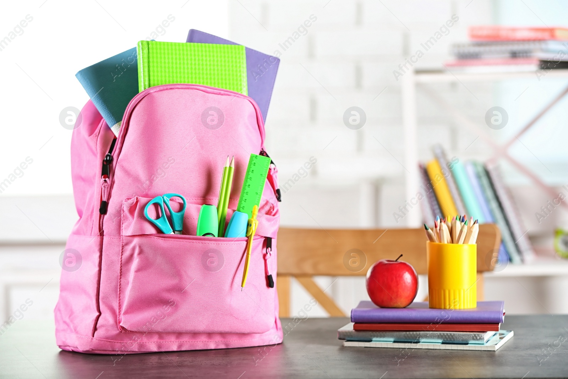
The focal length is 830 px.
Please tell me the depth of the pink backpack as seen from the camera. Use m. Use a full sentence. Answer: The distance from the camera to the pink backpack is 1.15 metres.
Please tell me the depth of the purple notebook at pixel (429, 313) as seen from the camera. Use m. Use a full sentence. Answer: The distance from the camera to the purple notebook at pixel (429, 313) is 1.19 metres.
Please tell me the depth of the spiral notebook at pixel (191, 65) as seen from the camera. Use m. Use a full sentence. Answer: The distance from the camera to the spiral notebook at pixel (191, 65) is 1.21 metres.
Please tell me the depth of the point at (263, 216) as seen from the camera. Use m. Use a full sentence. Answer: The distance from the camera to the point at (263, 216) is 1.21 metres.
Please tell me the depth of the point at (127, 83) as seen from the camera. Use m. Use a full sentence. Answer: The distance from the camera to the point at (127, 83) is 1.21 metres.
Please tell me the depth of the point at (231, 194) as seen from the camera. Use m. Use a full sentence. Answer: The distance from the camera to the point at (231, 194) is 1.21 metres.
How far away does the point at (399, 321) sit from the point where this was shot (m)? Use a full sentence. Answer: In camera coordinates, the point at (399, 321) has a depth of 1.20 metres.
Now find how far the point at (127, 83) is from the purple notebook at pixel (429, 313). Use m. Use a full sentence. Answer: The direct distance between the purple notebook at pixel (429, 313) and the point at (127, 83) works out to 0.55 metres.
